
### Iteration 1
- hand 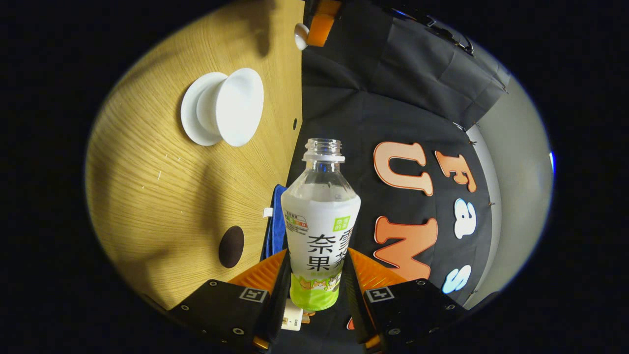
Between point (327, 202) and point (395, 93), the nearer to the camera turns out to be point (327, 202).
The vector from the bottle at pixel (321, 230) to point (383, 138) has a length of seventy-two centimetres.
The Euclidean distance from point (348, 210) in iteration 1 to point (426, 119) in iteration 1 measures ninety centimetres.
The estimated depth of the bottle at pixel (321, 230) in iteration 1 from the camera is nine centimetres.

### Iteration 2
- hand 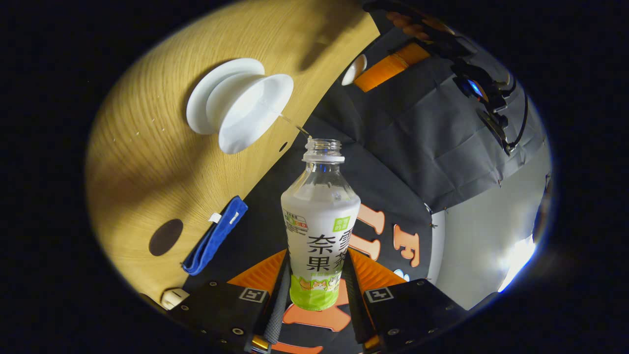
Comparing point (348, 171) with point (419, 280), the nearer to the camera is point (419, 280).
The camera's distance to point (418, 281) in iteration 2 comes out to six centimetres.
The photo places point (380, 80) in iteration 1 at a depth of sixty-six centimetres.
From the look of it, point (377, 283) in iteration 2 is eight centimetres from the camera.
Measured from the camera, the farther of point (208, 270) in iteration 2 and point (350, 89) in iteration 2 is point (350, 89) in iteration 2.
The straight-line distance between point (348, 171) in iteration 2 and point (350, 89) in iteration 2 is fifty-nine centimetres.
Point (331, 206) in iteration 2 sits nine centimetres from the camera.
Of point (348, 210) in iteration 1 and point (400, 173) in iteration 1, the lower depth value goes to point (348, 210) in iteration 1.
